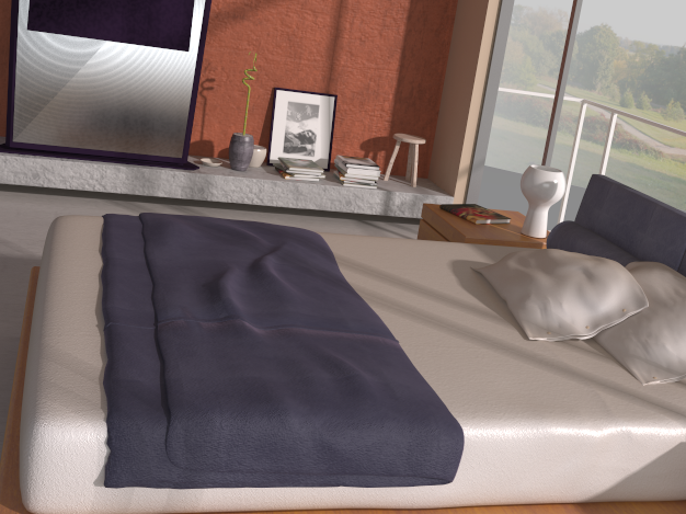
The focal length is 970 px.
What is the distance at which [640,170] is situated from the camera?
2261 centimetres

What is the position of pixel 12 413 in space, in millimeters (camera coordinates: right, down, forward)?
(-925, 437, 2851)

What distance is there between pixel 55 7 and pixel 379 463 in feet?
14.6

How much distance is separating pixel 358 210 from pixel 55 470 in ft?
14.8

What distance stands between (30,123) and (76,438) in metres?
4.20

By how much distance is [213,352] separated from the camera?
271 centimetres

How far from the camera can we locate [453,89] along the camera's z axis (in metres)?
6.99

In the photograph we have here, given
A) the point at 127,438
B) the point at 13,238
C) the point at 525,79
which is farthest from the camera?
the point at 525,79

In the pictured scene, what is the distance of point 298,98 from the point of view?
22.7 feet

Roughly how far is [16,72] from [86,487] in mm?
4251

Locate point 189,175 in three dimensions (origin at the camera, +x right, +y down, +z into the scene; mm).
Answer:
(-989, -526, 6343)

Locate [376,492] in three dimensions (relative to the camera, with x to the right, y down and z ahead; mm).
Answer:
(88, 606, 2555)

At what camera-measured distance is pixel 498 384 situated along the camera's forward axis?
285 cm

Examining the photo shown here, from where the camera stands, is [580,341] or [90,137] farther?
[90,137]

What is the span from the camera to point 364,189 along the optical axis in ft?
21.9

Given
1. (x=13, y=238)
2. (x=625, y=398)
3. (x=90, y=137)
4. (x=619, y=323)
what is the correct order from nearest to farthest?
(x=625, y=398), (x=619, y=323), (x=13, y=238), (x=90, y=137)

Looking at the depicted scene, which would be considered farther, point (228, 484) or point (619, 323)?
point (619, 323)

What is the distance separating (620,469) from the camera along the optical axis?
2.74m

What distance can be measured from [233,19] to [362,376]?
179 inches

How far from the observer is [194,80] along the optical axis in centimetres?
629

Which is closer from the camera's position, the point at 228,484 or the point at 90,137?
the point at 228,484

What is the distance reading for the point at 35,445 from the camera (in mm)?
2315

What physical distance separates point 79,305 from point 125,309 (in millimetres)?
149
